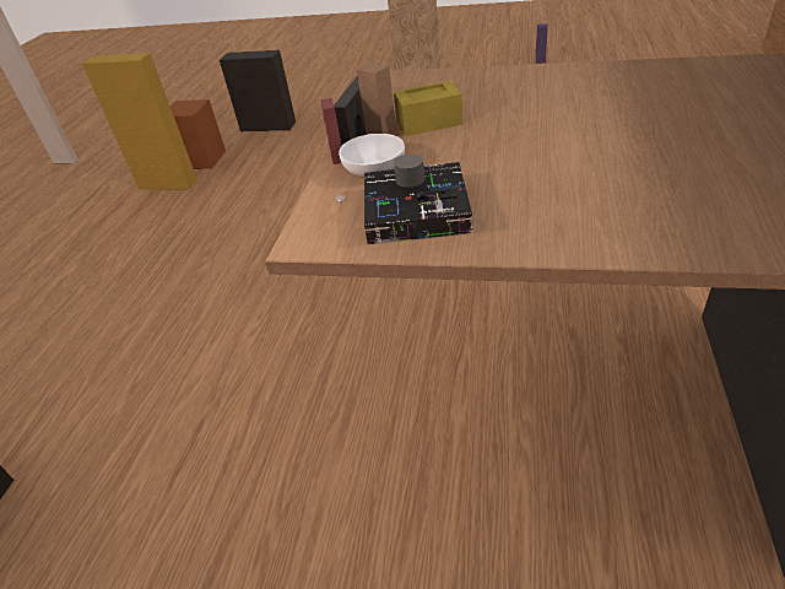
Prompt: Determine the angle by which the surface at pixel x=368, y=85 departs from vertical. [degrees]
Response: ~0 degrees

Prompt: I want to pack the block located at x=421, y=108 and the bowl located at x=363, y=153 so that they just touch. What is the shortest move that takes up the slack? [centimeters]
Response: ~8 centimeters

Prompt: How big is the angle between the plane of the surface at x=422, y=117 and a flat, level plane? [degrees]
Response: ~90 degrees

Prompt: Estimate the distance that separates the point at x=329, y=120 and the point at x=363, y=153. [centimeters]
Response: ~10 centimeters

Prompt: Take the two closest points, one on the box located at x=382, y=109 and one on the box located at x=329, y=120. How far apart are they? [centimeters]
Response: ~9 centimeters

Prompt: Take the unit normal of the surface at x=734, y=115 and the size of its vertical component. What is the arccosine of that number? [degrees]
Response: ~0 degrees

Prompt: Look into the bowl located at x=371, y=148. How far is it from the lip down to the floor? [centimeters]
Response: ~4 centimeters

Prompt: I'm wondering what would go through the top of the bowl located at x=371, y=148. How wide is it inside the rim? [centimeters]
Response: ~12 centimeters

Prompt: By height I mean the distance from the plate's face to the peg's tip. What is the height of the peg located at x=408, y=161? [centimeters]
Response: ~4 centimeters

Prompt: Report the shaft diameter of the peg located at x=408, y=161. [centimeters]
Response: ~5 centimeters

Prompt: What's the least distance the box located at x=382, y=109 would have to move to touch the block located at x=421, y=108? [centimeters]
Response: ~1 centimeter

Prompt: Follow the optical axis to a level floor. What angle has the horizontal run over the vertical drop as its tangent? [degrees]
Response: ~49 degrees

